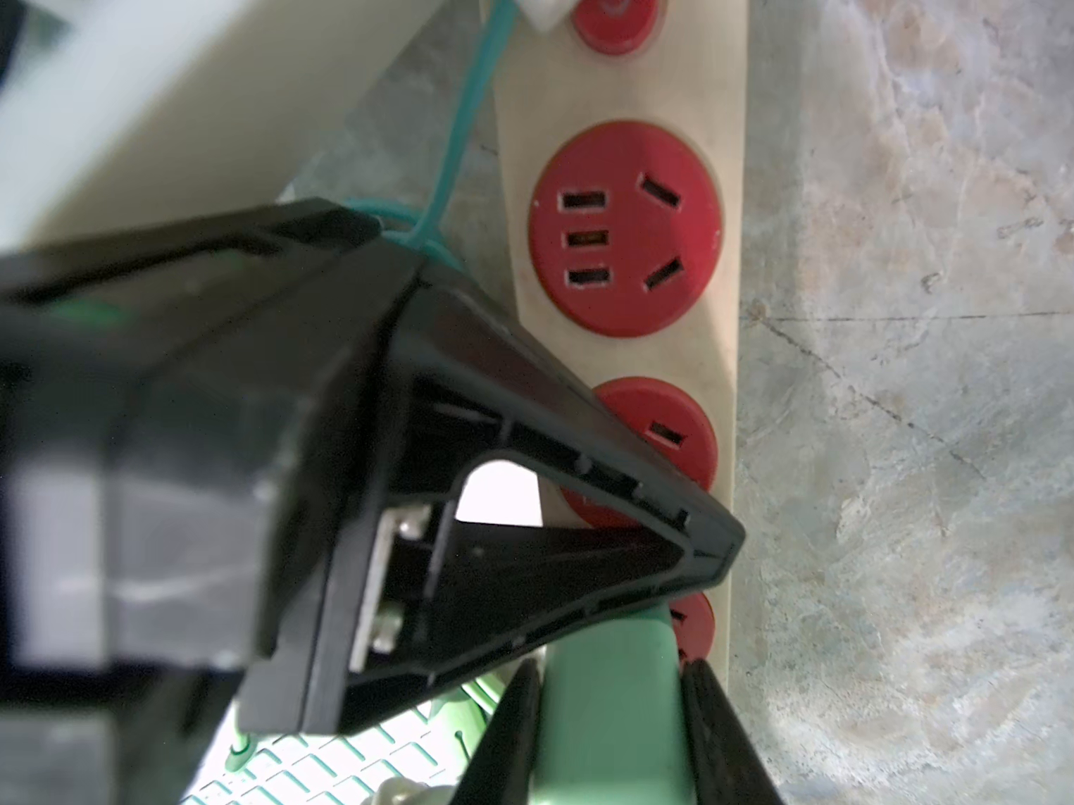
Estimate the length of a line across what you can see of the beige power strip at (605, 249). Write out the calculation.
Physical span ≈ 4.5 cm
Endpoints: (509, 247), (739, 253)
Apparent span = √((739 - 509)² + (253 - 247)²) = 230 px
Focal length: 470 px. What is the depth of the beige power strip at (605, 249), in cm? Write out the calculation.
Distance = focal length × physical span / apparent span = 470 × 4.5 / 230 = 9.2 cm
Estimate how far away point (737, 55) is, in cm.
8.4
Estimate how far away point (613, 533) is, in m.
0.10
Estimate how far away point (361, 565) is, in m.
0.06
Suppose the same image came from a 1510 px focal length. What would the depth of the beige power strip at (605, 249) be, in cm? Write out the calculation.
Distance = focal length × physical span / apparent span = 1510 × 4.5 / 230 = 29.5 cm
